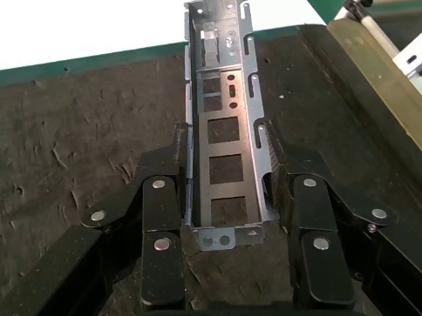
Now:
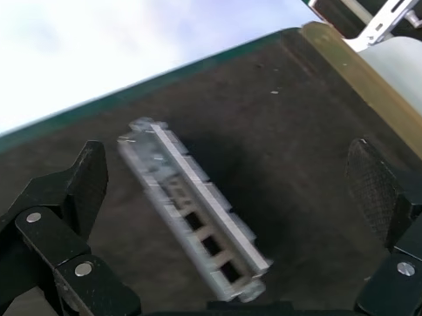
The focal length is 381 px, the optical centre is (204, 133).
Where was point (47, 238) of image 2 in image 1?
on the gripper
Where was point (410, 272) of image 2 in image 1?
on the gripper
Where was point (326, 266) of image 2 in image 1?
out of view
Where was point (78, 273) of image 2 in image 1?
on the gripper
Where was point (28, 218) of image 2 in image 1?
on the gripper
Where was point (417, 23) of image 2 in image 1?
out of view
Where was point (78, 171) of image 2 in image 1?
on the gripper
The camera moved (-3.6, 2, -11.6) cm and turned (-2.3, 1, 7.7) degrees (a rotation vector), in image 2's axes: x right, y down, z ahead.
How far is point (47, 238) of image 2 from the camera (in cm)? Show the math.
Same point in image 1: it moves with the camera, so can't triangulate
Depth ≈ 9.5 cm
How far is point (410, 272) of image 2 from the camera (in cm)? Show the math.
Same point in image 1: it moves with the camera, so can't triangulate
Depth ≈ 8.1 cm
